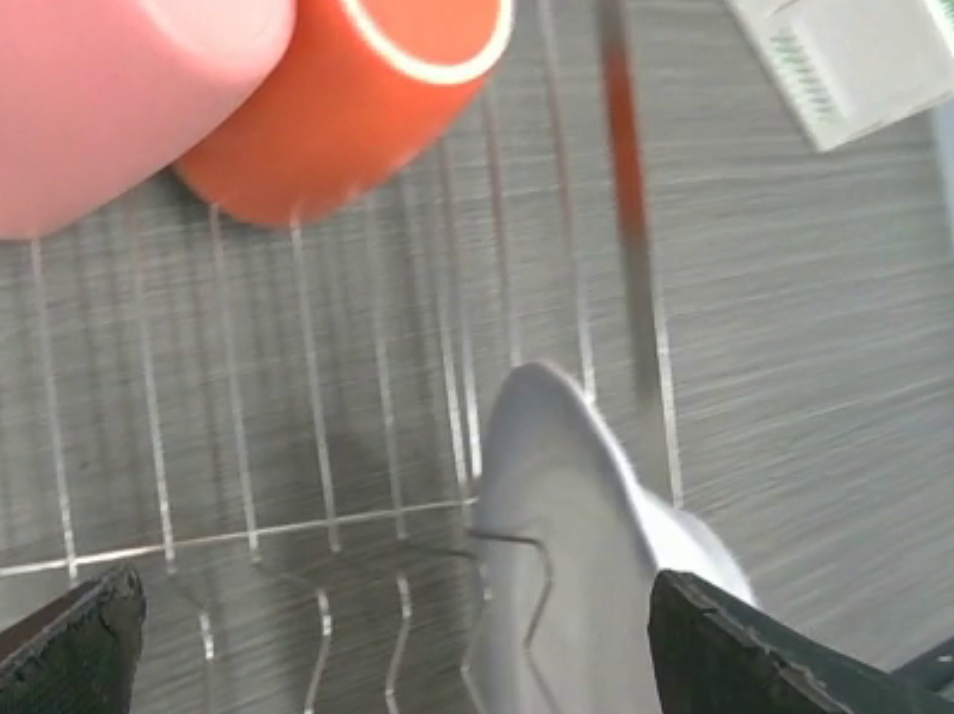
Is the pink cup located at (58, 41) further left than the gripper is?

yes

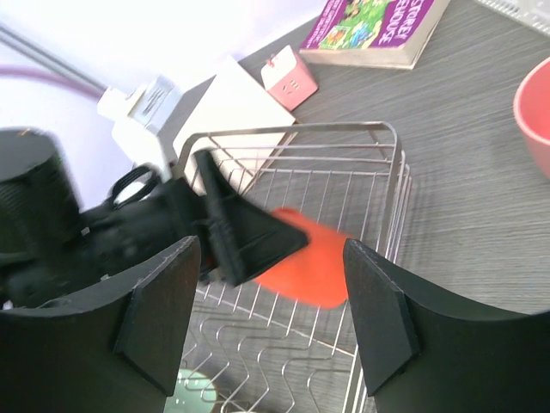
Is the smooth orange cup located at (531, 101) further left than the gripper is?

no

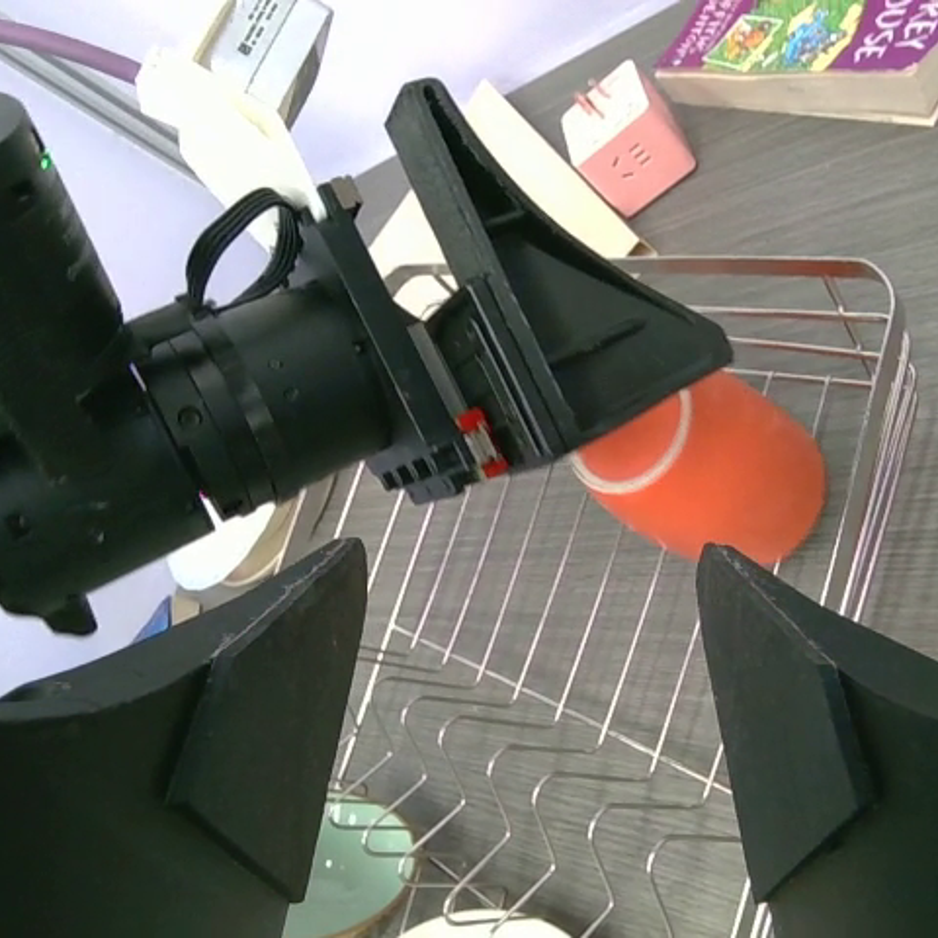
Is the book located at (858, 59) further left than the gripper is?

no

